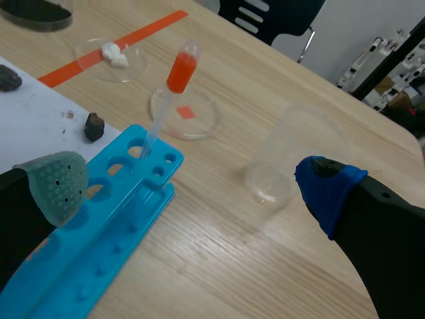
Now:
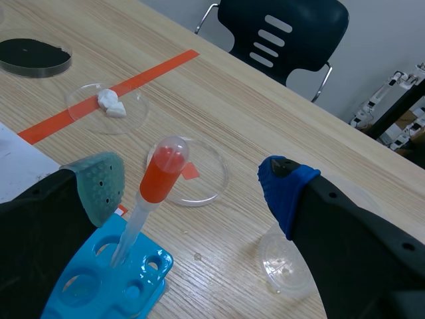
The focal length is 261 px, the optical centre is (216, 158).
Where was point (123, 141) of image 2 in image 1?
[128, 87]
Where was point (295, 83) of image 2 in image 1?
[280, 50]
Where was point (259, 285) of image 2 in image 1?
[247, 196]
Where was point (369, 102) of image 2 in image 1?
[351, 69]
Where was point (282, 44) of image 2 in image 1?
[267, 9]
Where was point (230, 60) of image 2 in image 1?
[218, 20]
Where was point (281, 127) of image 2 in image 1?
[265, 80]
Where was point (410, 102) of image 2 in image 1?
[388, 68]
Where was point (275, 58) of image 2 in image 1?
[260, 24]
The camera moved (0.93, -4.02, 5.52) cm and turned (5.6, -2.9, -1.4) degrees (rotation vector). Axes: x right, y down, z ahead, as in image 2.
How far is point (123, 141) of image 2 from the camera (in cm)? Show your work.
Same point in image 1: (128, 87)
Lens distortion: small
With the camera's turn undone = (128, 87) rotated by (-5.6, 2.9, 1.4) degrees = (146, 113)
Disparity in y = 113 − 141 = -28 px
Pixels from centre = 113 − 158 = -45 px
Depth = (focal length × move down − pixels from centre × move ahead) ÷ disparity = (261 × (-4.02) − (-45) × 5.52) ÷ (-28) = (-1049.22 − (-248.4)) ÷ (-28) = -800.82 ÷ (-28) = 28.6 cm
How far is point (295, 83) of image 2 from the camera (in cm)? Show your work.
Same point in image 1: (280, 50)
Lens distortion: small
With the camera's turn undone = (280, 50) rotated by (-5.6, 2.9, 1.4) degrees = (294, 79)
Disparity in y = 79 − 83 = -4 px, too small to triangulate
Depth ≈ 155.2 cm
